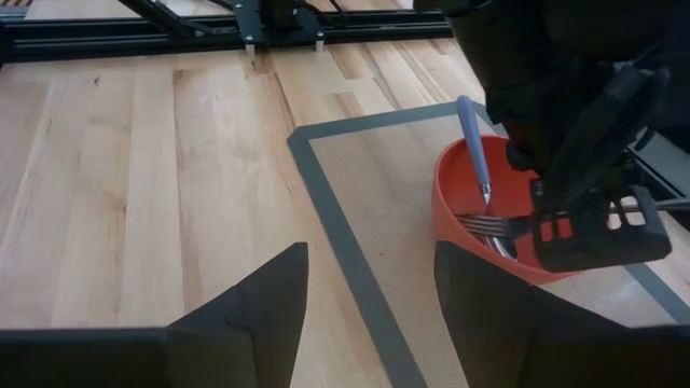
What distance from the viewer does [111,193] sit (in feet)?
1.109

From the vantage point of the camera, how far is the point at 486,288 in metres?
0.075

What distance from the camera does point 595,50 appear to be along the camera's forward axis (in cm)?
13.8

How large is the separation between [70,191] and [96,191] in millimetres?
23

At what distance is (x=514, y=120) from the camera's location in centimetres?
20.2

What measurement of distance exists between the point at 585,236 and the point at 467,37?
11.6 centimetres

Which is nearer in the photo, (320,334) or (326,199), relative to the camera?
(320,334)

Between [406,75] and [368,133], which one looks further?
[406,75]

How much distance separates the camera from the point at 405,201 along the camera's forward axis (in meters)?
0.372

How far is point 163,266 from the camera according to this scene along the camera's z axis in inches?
11.64

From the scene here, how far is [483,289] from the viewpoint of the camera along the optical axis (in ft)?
0.251

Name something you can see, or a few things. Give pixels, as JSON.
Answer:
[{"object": "pale blue handle", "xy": [472, 146]}]

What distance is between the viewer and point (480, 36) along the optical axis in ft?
0.565

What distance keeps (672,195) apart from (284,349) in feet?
1.686

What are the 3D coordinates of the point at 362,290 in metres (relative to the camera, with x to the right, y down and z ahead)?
(0.017, 0.081, 0.303)

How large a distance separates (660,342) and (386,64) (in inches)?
22.00

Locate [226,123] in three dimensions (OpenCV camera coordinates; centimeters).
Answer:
(-13.9, -8.9, 42.0)

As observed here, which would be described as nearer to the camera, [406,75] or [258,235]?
[258,235]
